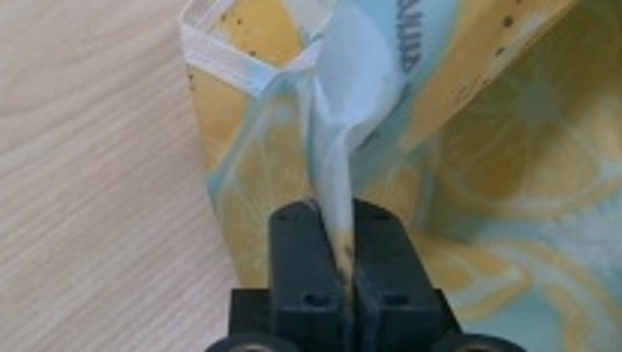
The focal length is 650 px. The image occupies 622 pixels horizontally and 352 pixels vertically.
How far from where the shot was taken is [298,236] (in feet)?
0.311

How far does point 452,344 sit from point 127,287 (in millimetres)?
96

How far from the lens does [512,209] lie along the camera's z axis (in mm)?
131

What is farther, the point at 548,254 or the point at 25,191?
the point at 25,191

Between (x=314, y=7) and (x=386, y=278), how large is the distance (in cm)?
10.3

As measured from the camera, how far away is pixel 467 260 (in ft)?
0.379

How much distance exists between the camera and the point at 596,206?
12.7 centimetres

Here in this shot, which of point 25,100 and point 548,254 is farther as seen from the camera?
point 25,100

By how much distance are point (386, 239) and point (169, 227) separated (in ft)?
0.252

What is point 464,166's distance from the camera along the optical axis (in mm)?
138

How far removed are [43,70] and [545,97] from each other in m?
0.132

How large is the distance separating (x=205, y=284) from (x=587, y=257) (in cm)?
8.0

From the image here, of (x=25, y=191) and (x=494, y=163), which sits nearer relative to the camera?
(x=494, y=163)

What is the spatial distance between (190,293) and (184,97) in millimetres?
54

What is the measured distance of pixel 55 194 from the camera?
163 mm

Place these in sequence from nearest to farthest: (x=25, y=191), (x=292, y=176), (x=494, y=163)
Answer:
(x=292, y=176) → (x=494, y=163) → (x=25, y=191)

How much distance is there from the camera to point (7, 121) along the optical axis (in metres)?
0.175

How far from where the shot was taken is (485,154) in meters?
0.139

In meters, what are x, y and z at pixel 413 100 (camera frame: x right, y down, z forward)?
(0.014, -0.011, 0.096)

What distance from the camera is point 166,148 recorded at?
0.166m

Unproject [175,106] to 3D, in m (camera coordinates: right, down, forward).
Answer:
(-0.036, -0.018, 0.172)

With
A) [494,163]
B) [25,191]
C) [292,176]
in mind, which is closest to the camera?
[292,176]

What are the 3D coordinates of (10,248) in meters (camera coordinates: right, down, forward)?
(-0.075, 0.018, 0.157)
